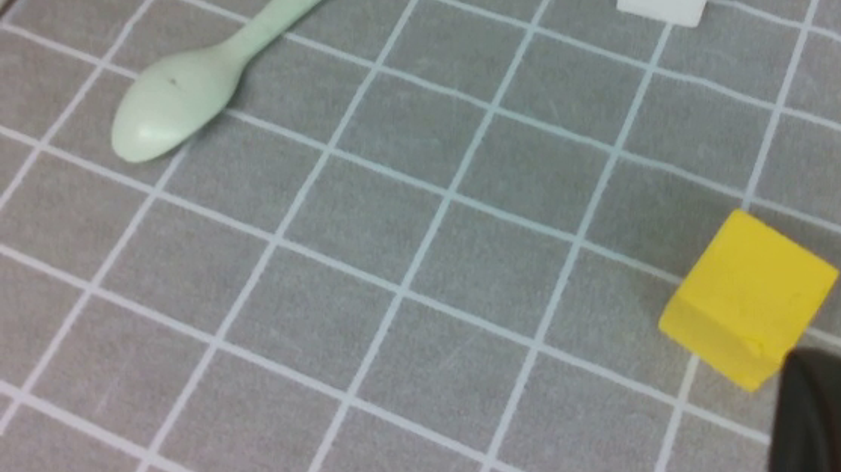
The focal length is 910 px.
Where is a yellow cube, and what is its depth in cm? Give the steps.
Position in the image: (748, 294)
Edges: (705, 362), (788, 240)
Span in pixels = √((788 − 705)² + (362 − 240)²) = 148 px
True span ≈ 4.7 cm
Depth = focal length × true span ÷ span in pixels = 910 × 4.7 ÷ 148 = 28.9 cm
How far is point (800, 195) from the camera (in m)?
0.317
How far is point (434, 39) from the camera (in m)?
0.349
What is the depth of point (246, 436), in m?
0.283
